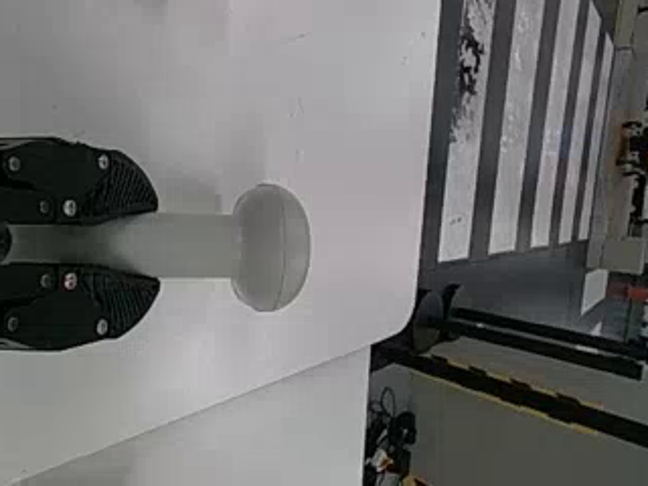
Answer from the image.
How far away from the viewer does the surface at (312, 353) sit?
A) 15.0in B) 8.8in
A)

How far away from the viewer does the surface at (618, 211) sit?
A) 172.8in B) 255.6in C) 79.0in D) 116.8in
B)

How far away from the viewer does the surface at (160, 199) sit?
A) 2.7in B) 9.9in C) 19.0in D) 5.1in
B)

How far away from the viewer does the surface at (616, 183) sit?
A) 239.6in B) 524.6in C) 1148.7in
A)

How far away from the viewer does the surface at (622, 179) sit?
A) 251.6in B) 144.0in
A)

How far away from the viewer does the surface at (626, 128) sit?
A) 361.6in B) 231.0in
B)

